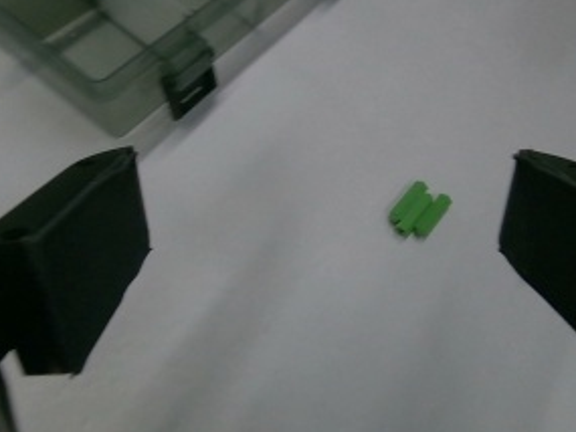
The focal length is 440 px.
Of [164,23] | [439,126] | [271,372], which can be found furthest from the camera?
[439,126]

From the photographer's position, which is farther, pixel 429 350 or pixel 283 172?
pixel 283 172

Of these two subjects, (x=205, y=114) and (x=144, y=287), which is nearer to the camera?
(x=144, y=287)

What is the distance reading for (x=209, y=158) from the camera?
0.197m

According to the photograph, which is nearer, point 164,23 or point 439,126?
point 164,23

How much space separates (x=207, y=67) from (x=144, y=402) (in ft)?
0.440

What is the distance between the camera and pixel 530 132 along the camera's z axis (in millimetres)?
237

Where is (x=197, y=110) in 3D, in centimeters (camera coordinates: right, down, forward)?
(-4.2, -5.0, 20.5)

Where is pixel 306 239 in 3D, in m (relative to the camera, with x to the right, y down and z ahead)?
(0.008, 0.010, 0.189)

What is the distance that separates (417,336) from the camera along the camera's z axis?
180 millimetres

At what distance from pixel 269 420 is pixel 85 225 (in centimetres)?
11.2

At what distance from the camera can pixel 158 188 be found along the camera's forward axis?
0.188m

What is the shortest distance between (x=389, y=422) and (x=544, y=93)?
0.673 ft

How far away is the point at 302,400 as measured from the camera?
163mm

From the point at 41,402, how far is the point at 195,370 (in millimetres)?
51

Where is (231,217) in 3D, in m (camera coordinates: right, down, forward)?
(-0.024, 0.000, 0.188)

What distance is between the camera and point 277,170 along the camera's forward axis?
200 millimetres

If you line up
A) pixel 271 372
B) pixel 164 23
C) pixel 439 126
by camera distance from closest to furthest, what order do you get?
pixel 271 372 → pixel 164 23 → pixel 439 126

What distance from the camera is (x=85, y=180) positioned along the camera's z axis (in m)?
0.084

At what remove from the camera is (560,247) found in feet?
0.268

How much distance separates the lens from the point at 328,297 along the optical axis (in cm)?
18.1

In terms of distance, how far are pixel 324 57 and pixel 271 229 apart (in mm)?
103
